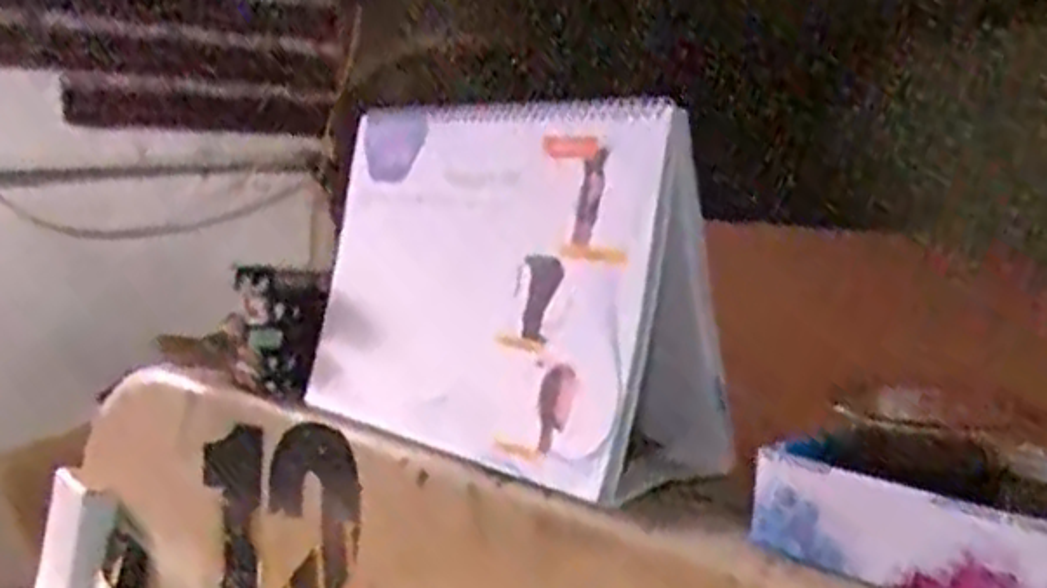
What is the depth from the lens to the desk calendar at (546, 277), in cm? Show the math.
Edge pixels: (305, 391), (726, 391)
Real size across the line of sight ≈ 25.9 cm
Size in the image = 726 - 305 = 421 px
Focal length ≈ 1100 px
Distance from the camera = focal length * real size / size in the image = 1100 * 25.9 / 421 = 67.7 cm
